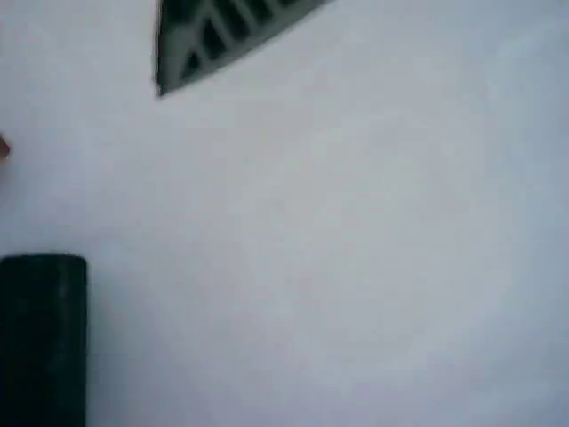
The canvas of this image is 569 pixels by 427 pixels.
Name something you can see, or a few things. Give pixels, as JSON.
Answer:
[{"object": "black cylinder", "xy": [44, 338]}]

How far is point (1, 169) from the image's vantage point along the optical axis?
19.3 centimetres
